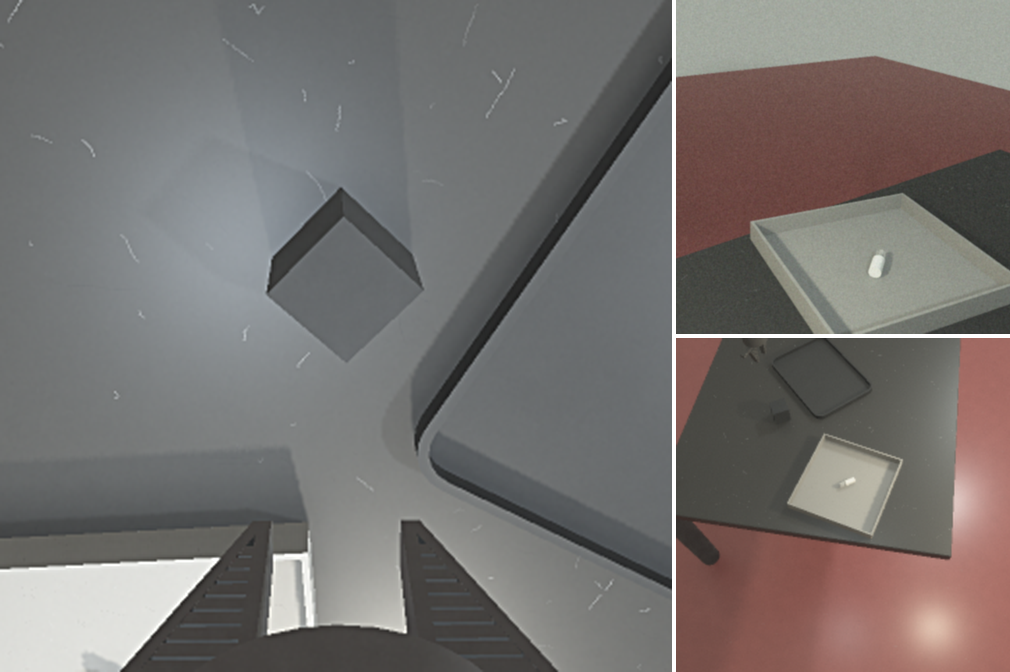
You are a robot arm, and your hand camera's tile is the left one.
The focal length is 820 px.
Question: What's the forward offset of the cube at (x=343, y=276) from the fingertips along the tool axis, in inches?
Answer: I'd say 6.9 inches.

